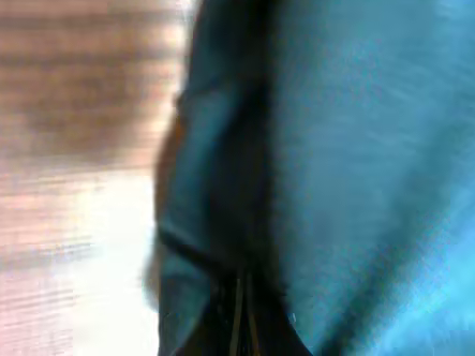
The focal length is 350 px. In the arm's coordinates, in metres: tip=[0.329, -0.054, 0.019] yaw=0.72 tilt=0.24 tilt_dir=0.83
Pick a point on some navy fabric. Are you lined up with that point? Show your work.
Navy fabric: pixel (405, 152)
Where the gripper would land: (228, 242)
Gap right in the picture ≈ 0.061 m
Gap up in the picture ≈ 0.025 m
Picture right, in the arm's axes = (cos(yaw), sin(yaw)) = (cos(0.72), sin(0.72)) = (0.752, 0.659)
Picture up, in the arm's axes = (-sin(yaw), cos(yaw)) = (-0.659, 0.752)
Move = gap right · picture right + gap up · picture up = 0.061 · (0.752, 0.659) + 0.025 · (-0.659, 0.752) = (0.029, 0.059) m
Target = tip + move = (0.329, -0.054) + (0.029, 0.059) = (0.358, 0.005) m
Length of the move = √(0.029² + 0.059²) = 0.066 m
Lined up (within 0.02 m)? 0.066 ≥ 0.02, so no
